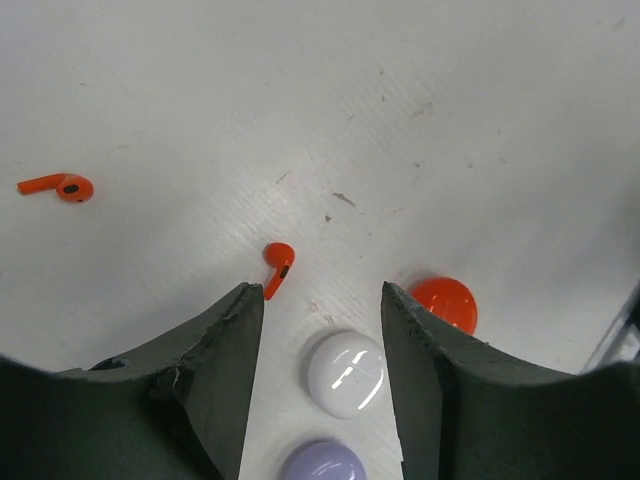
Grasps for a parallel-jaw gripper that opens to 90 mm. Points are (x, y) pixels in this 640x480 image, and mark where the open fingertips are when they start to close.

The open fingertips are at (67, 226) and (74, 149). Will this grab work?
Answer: Yes

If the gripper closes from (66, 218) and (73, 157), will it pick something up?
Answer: Yes

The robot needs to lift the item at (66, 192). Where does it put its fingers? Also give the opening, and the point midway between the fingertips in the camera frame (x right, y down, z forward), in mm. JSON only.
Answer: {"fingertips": [[56, 244], [79, 130]], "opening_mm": 57, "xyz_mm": [-123, -28, 189]}

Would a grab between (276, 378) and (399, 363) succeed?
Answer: Yes

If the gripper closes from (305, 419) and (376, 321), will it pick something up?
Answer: Yes

